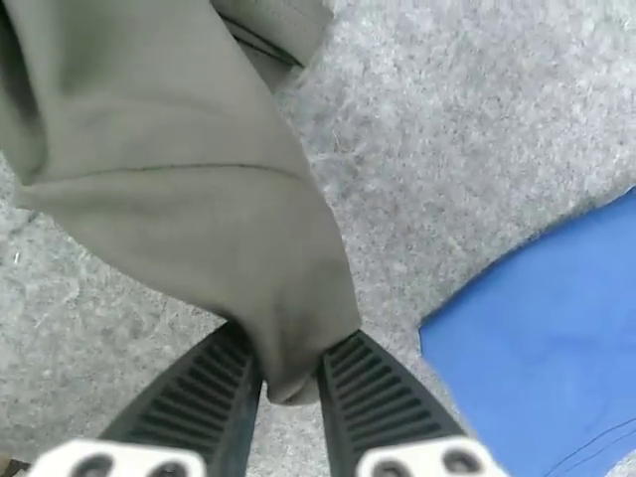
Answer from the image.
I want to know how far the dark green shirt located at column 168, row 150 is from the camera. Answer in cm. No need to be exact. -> Close to 14 cm.
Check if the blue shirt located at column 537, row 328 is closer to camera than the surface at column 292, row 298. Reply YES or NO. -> NO
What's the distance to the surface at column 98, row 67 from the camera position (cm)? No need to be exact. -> Around 14 cm.
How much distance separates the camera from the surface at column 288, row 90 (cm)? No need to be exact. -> 21 cm or so.
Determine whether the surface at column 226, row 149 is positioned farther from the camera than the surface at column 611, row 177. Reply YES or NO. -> NO
